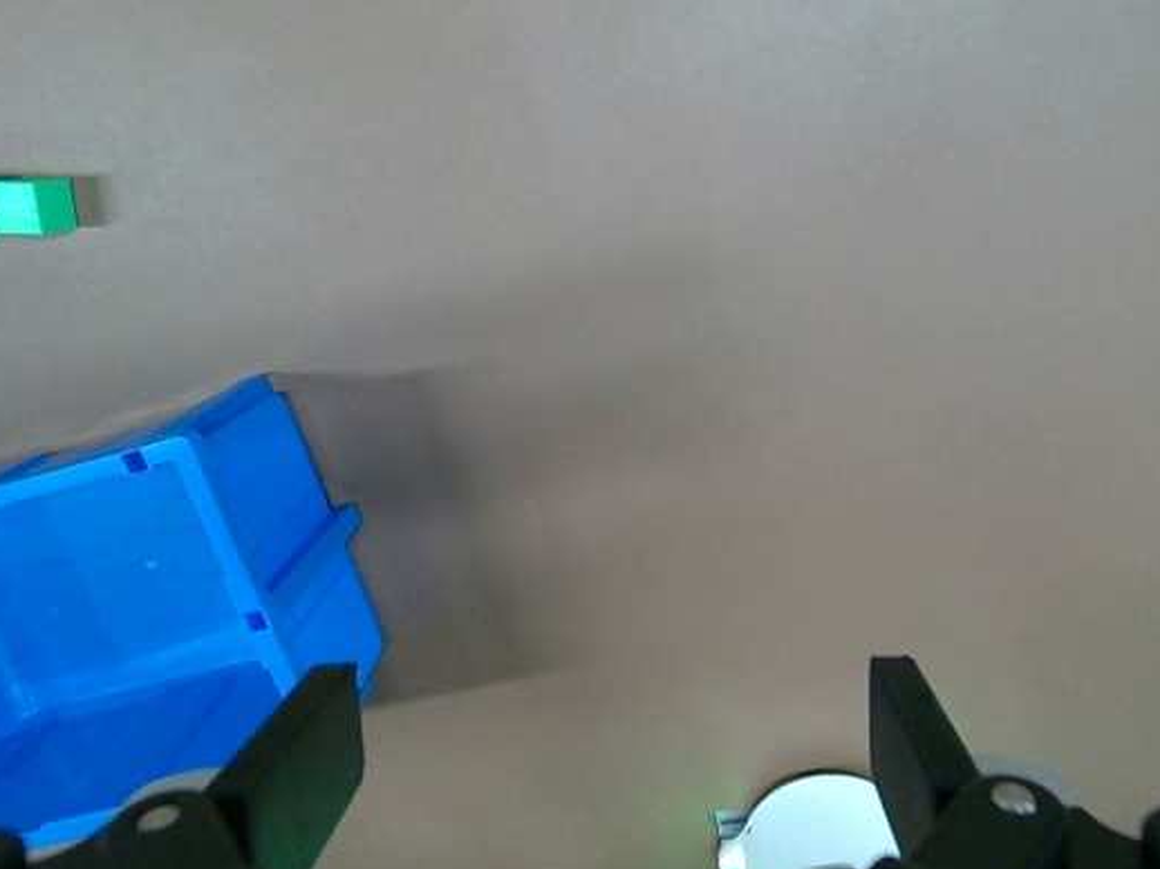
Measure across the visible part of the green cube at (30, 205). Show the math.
True size ≈ 3.7 cm
Opposite edges: (30, 178), (30, 234)
Apparent size = 234 - 178 = 56 px
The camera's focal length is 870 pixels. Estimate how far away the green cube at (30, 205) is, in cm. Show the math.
Distance = focal length × true size / apparent size = 870 × 3.7 / 56 = 57.5 cm
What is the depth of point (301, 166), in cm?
59.8
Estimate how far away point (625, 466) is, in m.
0.653
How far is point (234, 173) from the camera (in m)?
0.600
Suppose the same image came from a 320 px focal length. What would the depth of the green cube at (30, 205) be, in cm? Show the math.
Distance = focal length × true size / apparent size = 320 × 3.7 / 56 = 21.1 cm
